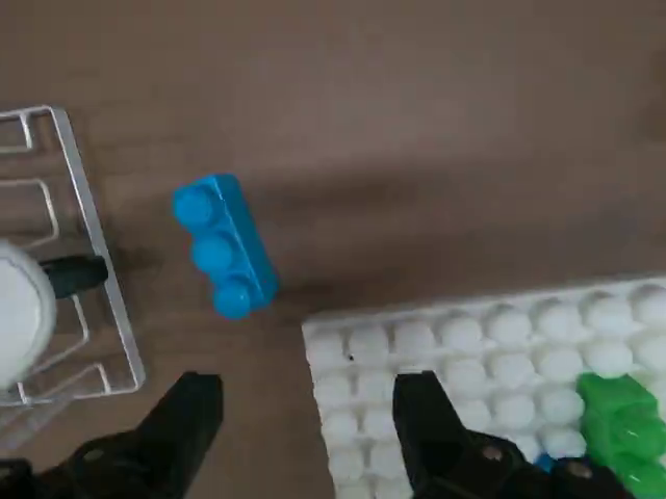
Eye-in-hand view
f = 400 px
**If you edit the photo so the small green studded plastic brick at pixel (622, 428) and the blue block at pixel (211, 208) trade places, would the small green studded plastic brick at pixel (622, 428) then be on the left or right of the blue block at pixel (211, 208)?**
Left

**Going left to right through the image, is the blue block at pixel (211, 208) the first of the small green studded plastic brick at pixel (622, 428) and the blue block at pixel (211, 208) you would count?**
Yes

